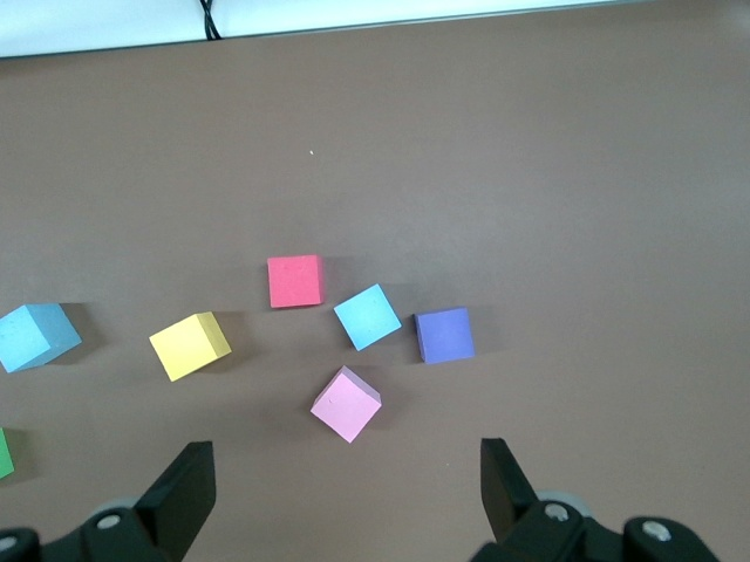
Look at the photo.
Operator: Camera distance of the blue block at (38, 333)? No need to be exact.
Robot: 54 centimeters
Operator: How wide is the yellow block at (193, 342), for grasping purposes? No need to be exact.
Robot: 7 centimeters
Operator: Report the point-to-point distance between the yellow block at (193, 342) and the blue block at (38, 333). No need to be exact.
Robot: 19 centimeters
